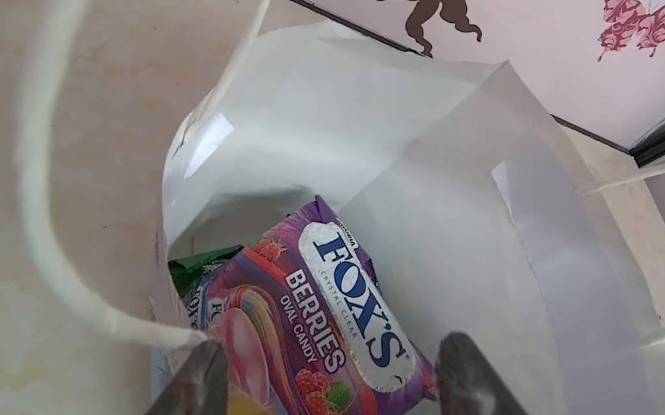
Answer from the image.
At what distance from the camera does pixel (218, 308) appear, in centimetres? 26.5 centimetres.
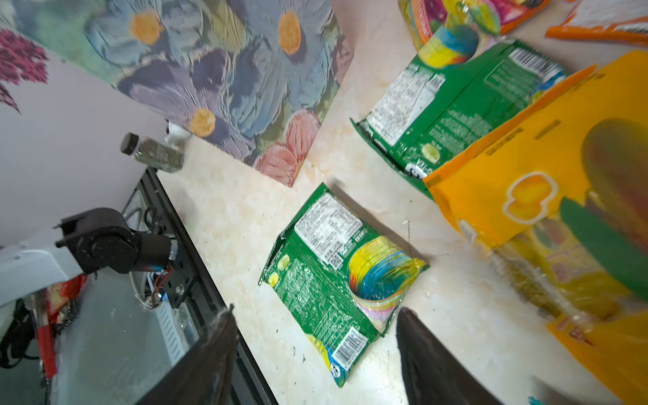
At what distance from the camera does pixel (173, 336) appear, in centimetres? 37.1 centimetres.
